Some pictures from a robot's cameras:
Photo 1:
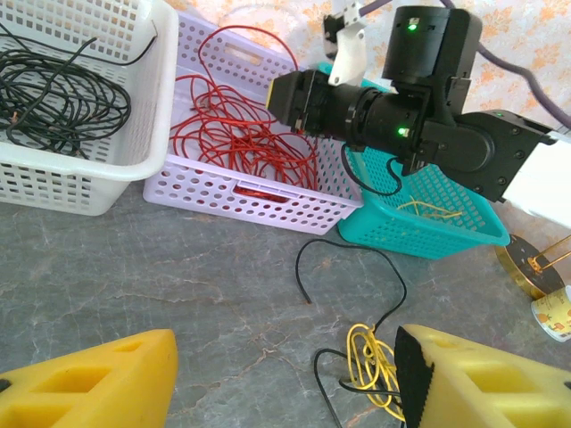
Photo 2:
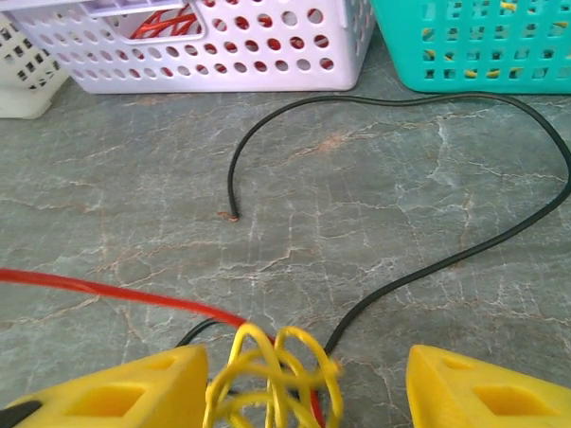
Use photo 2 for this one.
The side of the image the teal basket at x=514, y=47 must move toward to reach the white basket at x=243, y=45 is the left.
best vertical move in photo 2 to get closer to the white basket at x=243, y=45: up
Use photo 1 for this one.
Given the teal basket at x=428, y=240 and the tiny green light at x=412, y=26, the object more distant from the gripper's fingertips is the teal basket.
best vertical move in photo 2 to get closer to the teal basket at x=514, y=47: up
